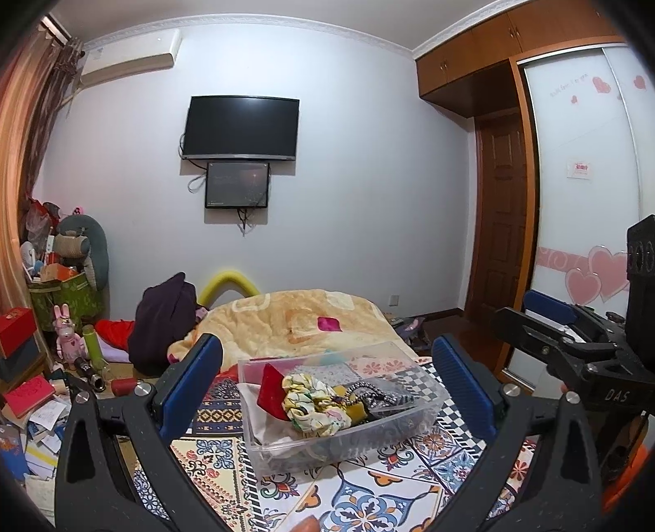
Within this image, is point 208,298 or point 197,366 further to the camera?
point 208,298

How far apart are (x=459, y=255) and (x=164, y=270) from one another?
251.3 cm

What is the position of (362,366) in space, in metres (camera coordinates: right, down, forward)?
(0.059, 0.171, 0.405)

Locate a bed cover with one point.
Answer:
(369,496)

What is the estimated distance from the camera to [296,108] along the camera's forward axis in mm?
1422

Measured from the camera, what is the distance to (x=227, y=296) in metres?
1.581

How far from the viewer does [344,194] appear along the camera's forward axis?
1.730 meters

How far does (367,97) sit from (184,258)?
5.798 ft

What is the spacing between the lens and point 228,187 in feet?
4.572

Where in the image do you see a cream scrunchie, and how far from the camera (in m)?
[313, 404], 0.240 m

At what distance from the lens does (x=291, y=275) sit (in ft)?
5.651

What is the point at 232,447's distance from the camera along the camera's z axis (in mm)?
253

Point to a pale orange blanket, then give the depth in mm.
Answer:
(287, 323), 861 mm

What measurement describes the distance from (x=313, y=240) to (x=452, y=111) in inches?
74.00

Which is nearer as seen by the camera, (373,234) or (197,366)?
(197,366)

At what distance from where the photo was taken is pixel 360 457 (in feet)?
0.832

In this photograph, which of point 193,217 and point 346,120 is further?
point 346,120

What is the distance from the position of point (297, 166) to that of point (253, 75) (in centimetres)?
76.4

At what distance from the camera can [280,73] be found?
1.379m

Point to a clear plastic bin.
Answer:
[427,414]

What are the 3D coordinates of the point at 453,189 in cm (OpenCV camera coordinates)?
(117.4, -71.2, 207.5)
